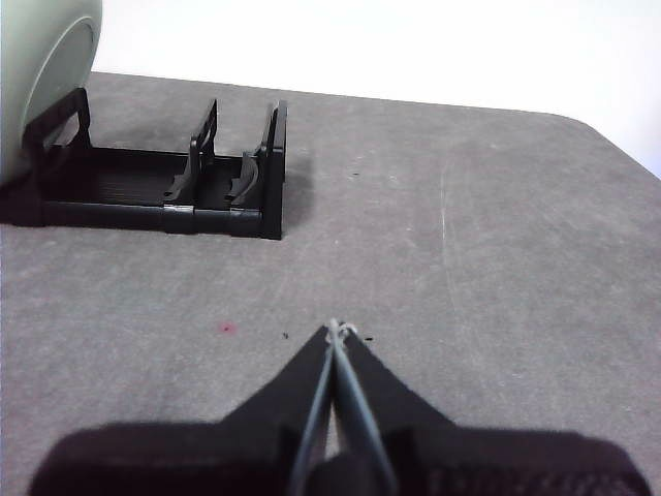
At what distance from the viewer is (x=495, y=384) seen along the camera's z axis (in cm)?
27.4

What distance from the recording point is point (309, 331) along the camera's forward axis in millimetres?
295

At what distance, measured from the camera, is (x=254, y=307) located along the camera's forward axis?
12.12 inches

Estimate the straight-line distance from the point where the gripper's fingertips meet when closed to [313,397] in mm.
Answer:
46

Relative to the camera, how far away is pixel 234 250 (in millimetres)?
359

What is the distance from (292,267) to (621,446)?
22.9 centimetres

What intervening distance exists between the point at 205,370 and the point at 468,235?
255 millimetres

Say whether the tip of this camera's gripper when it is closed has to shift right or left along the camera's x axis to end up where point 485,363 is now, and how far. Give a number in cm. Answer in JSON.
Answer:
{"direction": "right", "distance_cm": 9.1}

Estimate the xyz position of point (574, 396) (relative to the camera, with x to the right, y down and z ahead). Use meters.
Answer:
(0.137, 0.087, 0.273)

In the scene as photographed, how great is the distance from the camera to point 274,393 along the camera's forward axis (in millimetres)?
89

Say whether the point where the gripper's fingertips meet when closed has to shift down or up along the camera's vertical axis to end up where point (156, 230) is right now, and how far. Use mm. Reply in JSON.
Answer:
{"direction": "up", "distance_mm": 38}

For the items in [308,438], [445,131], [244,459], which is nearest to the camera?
[244,459]

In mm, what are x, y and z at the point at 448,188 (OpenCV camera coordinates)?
(115, -61, 489)

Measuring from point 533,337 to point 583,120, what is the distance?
0.567 meters

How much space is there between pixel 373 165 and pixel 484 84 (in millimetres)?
312

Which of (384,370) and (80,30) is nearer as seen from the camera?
(384,370)

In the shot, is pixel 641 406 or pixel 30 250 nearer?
pixel 641 406

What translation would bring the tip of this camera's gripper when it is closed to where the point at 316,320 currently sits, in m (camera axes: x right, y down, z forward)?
(-0.014, 0.023, 0.170)

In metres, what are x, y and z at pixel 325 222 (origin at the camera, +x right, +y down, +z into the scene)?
(-0.011, -0.021, 0.407)

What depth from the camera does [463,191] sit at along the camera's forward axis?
48.5 cm

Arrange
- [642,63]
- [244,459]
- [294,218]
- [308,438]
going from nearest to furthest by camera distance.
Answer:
[244,459] → [308,438] → [294,218] → [642,63]

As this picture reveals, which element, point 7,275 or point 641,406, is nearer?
point 641,406

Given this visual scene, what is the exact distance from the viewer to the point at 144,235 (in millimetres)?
364

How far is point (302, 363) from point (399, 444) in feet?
0.136

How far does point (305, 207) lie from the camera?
0.427 meters

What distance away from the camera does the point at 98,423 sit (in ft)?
0.746

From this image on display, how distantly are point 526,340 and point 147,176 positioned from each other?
0.348 m
